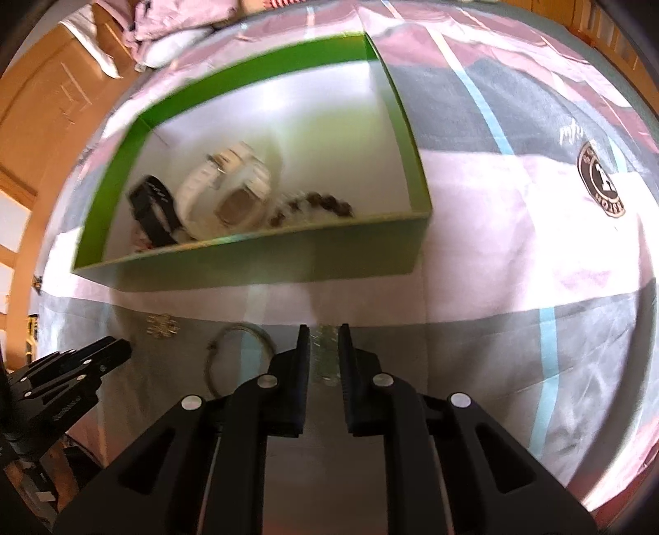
**Camera distance of the surface at (495, 258)? Answer in centimeters.**
14.4 centimeters

**Which of the surface at (169, 156) and the surface at (420, 81) is the camera farther from?**
The surface at (169, 156)

**I'm wondering how far the surface at (495, 258) is from the surface at (472, 305). Answer in centimeters.**
3.8 centimeters

